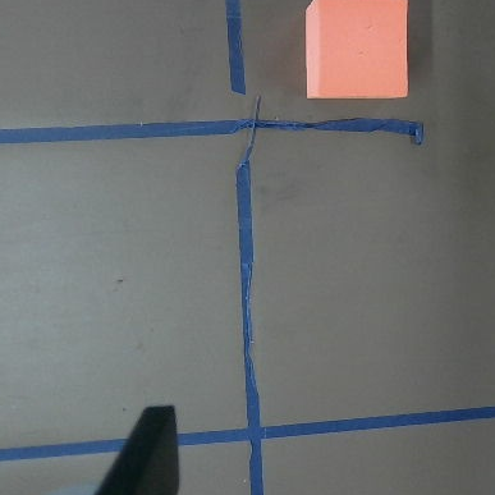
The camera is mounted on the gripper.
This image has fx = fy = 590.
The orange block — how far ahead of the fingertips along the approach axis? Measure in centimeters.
22.7 centimeters
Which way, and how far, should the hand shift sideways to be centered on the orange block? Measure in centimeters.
Right: 1.5 centimeters
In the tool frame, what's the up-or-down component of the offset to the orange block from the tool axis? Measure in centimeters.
Up: 14.1 centimeters
